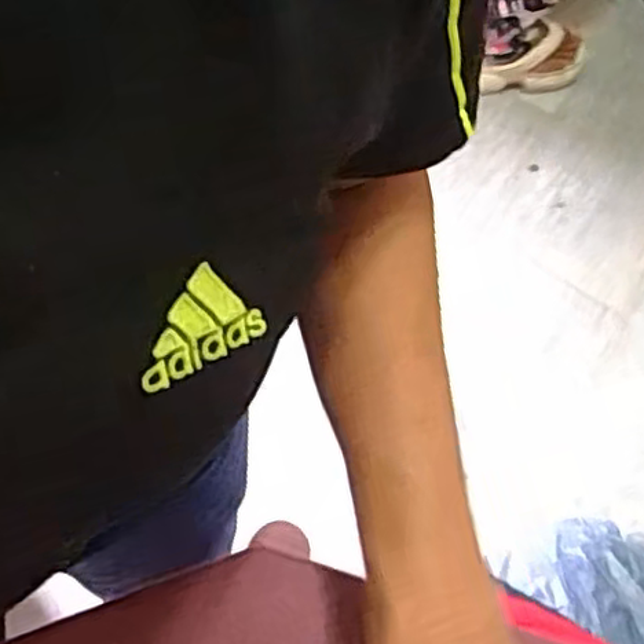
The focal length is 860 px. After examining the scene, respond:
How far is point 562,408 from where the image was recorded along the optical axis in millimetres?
1343

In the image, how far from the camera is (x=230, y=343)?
222 millimetres

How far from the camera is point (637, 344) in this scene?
51.64 inches

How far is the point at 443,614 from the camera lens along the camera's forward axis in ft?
0.99

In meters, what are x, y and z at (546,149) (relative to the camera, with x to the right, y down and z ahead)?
(0.410, -0.314, 1.491)

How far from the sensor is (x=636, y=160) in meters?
1.53

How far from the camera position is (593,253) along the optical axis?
140.1 cm

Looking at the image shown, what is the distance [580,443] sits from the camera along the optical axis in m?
1.31

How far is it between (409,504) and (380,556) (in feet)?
0.07

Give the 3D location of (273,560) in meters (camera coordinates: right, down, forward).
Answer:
(-0.018, 0.099, 0.384)

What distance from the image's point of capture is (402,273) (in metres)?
0.36

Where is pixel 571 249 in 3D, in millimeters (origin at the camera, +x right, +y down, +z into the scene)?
(429, -125, 1418)

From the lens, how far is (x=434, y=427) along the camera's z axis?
1.121ft

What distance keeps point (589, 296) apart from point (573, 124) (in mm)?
404
